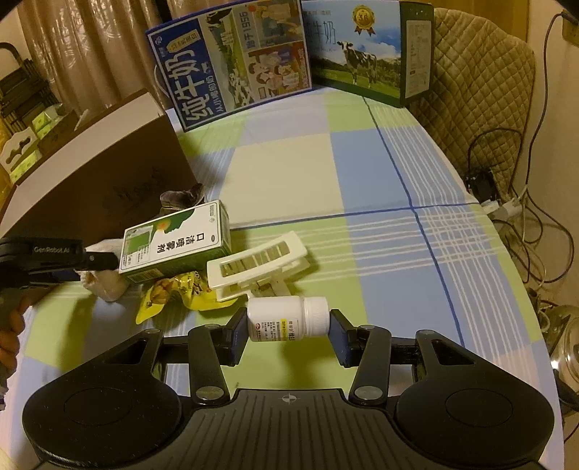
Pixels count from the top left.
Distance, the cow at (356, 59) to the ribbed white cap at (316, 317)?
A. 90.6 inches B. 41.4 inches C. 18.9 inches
C. 18.9 inches
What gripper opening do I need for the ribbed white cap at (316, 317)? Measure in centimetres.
1.2 centimetres.
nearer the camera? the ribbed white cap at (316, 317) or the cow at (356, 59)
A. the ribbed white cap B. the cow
A. the ribbed white cap
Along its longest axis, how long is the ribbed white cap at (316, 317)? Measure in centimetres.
2.1 centimetres.
